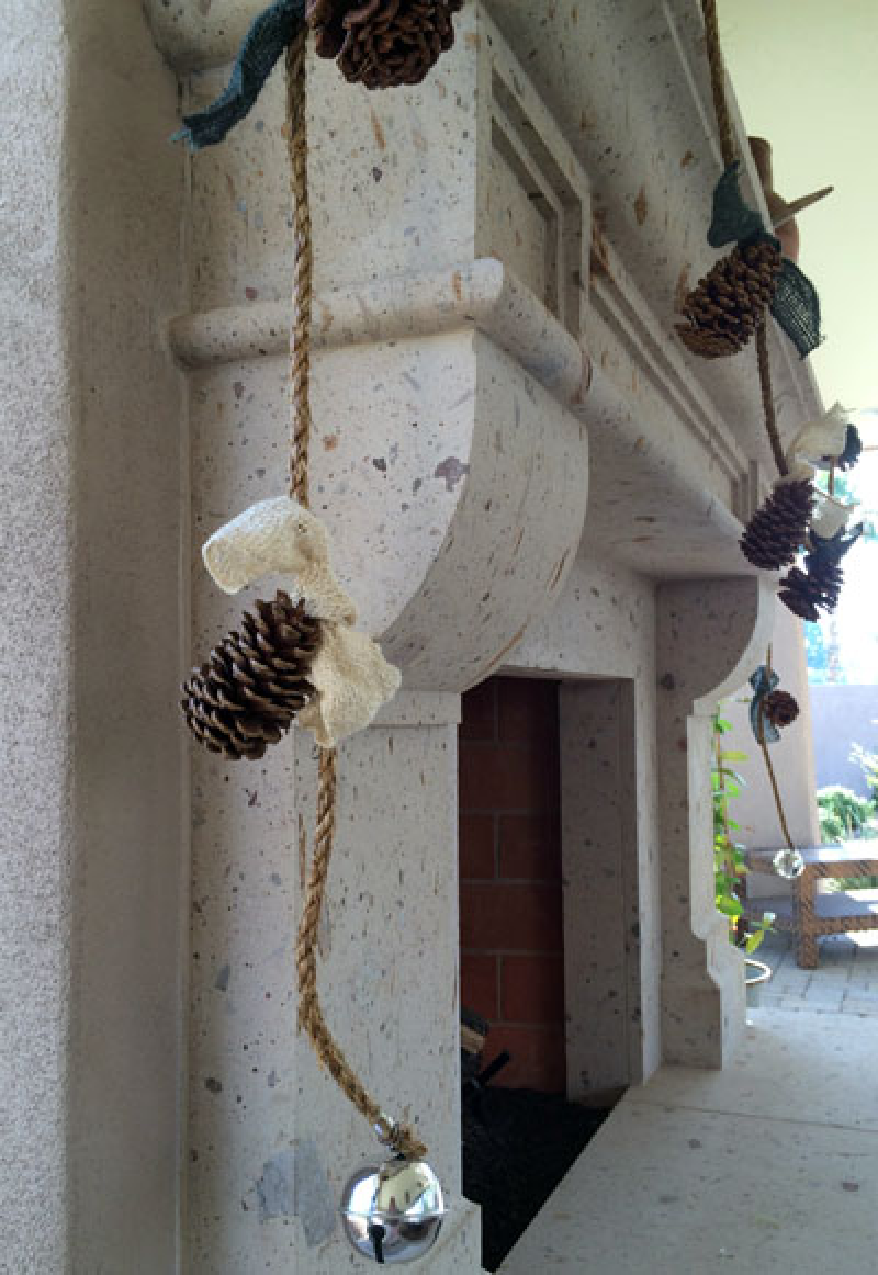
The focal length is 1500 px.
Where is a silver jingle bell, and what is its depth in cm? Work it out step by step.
Location: (394, 1210)
Endpoints: (365, 1256), (424, 1161)
Apparent size = sqrt((424 - 365)^2 + (1256 - 1161)^2) = 112 px
Physical size ≈ 6.3 cm
Depth = focal length * physical size / apparent size = 1500 * 6.3 / 112 = 84.4 cm
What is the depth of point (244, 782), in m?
1.058
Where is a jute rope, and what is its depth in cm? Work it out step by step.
Location: (330, 760)
Endpoints: (295, 40), (391, 1146)
Apparent size = sqrt((391 - 295)^2 + (1146 - 40)^2) = 1110 px
Physical size ≈ 63.5 cm
Depth = focal length * physical size / apparent size = 1500 * 63.5 / 1110 = 85.8 cm
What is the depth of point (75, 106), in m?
1.004
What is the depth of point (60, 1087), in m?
0.955
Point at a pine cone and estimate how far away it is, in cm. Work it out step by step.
Location: (253, 681)
Endpoints: (209, 747), (301, 604)
Apparent size = sqrt((301 - 209)^2 + (747 - 604)^2) = 170 px
Physical size ≈ 9.4 cm
Depth = focal length * physical size / apparent size = 1500 * 9.4 / 170 = 82.9 cm
